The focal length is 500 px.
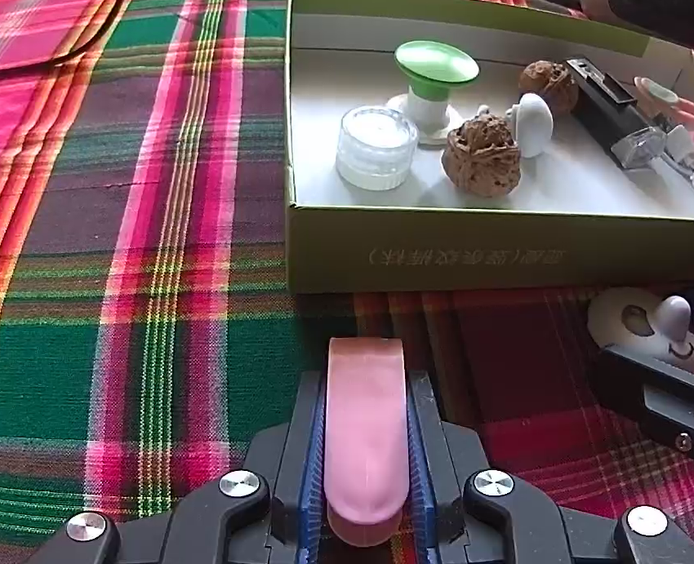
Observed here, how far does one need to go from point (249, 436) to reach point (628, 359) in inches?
3.94

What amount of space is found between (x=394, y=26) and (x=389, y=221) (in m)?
0.15

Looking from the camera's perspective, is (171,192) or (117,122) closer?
(171,192)

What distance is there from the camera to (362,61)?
0.22 m

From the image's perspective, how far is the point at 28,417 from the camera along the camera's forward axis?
116 mm

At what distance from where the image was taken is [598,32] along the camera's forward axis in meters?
0.22

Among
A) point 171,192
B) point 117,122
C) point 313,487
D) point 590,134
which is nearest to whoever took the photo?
point 313,487

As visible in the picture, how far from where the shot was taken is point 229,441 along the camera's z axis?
0.397 ft

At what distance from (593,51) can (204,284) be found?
0.768ft

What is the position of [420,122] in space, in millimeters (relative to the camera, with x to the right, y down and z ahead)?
(29, -63, 190)

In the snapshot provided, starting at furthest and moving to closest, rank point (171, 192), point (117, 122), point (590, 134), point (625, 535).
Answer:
point (590, 134), point (117, 122), point (171, 192), point (625, 535)

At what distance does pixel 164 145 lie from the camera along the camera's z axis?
0.590ft

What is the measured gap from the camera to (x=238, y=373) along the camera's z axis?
132 mm

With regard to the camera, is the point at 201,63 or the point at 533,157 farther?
the point at 201,63

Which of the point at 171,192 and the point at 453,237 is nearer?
the point at 453,237

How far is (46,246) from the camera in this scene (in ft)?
0.49

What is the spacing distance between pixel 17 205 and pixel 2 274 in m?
0.03

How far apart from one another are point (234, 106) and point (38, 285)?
0.355 ft

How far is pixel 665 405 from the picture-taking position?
103 millimetres

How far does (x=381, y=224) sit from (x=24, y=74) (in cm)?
21.5

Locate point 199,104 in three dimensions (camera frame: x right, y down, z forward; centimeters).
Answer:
(-6.4, -7.5, 20.0)

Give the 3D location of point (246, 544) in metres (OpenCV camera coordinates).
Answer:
(-0.016, 0.042, 0.071)

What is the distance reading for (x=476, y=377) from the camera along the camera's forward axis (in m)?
0.14
